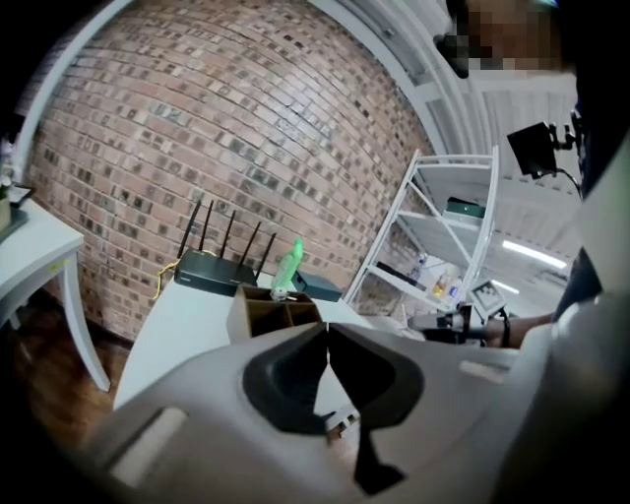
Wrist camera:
how far is the spot at pixel (246, 300) from the spot at pixel (398, 313) in real life
In cm, please. No need to be exact. Number only.
Answer: 181
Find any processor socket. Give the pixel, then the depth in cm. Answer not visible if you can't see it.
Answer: not visible
